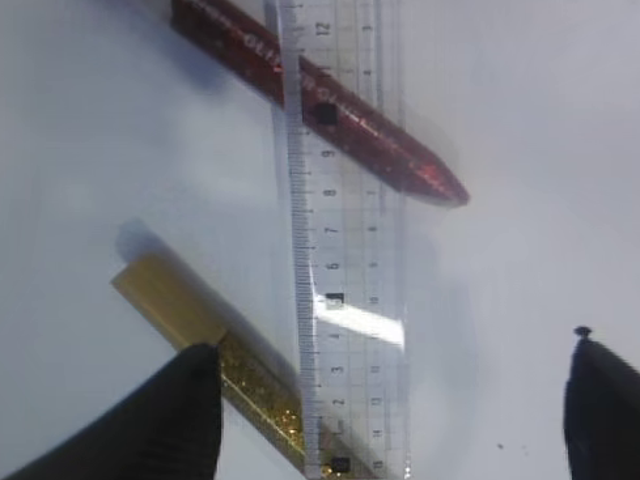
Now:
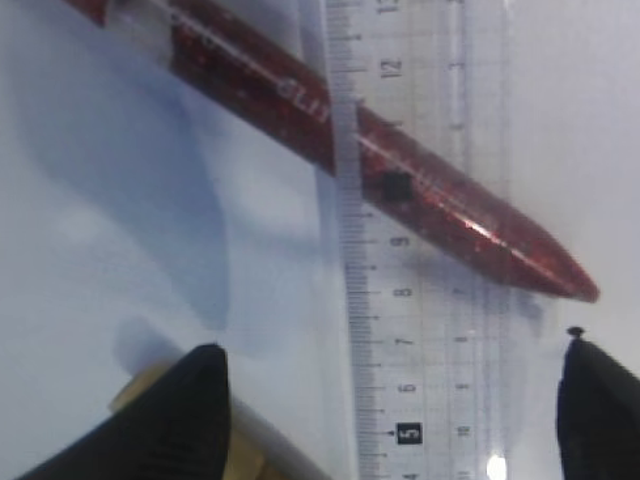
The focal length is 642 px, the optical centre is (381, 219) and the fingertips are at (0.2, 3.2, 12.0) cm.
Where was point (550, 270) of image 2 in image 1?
[435, 180]
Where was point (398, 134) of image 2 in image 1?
[327, 76]
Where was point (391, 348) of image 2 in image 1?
[322, 235]
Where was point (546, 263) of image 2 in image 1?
[432, 175]
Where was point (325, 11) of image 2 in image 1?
out of view
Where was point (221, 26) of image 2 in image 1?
out of view
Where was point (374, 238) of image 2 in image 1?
[310, 151]
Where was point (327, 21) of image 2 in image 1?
out of view
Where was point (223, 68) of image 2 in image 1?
[206, 26]
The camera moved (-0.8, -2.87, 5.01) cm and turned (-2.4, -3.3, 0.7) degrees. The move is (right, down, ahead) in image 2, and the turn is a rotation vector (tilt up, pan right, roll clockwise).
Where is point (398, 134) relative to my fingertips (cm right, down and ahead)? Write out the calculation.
Same point in image 1: (327, 76)
Lens distortion: small
Without the rotation = (327, 76) rotated by (2.4, 3.3, -0.7) degrees = (362, 48)
Disparity in y = 48 - 134 = -86 px
Pixels from centre = 48 - 219 = -171 px
Depth = (focal length × move down - pixels from centre × move ahead) / disparity = (642 × (-2.87) - (-171) × 5.01) / (-86) = (-1842.54 - (-856.71)) / (-86) = -985.83 / (-86) = 11.5 cm
Right of the camera = (x - centre x) × depth / focal length = (398 - 381) × 11.5 / 642 = 0.3 cm
Down from the camera = (y - centre y) × depth / focal length = (134 - 219) × 11.5 / 642 = -1.5 cm
From the fingertips = (right, down, depth) - fingertips = (0.3, -1.5, 11.5) - (0.2, 3.2, 12.0) = (0.1, -4.7, -0.5) cm
Would the fingertips close on that exact spot? no
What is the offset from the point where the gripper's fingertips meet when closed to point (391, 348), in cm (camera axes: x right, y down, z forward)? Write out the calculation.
Same point in image 1: (322, 235)
Lens distortion: small
Without the rotation = (322, 235) rotated by (2.4, 3.3, -0.7) degrees = (359, 209)
Disparity in y = 209 - 348 = -139 px
Pixels from centre = 209 - 219 = -10 px
Depth = (focal length × move down - pixels from centre × move ahead) / disparity = (642 × (-2.87) - (-10) × 5.01) / (-139) = (-1842.54 - (-50.1)) / (-139) = -1792.44 / (-139) = 12.9 cm
Right of the camera = (x - centre x) × depth / focal length = (391 - 381) × 12.9 / 642 = 0.2 cm
Down from the camera = (y - centre y) × depth / focal length = (348 - 219) × 12.9 / 642 = 2.6 cm
From the fingertips = (right, down, depth) - fingertips = (0.2, 2.6, 12.9) - (0.2, 3.2, 12.0) = (0.0, -0.6, 0.9) cm
Would the fingertips close on that exact spot? maybe
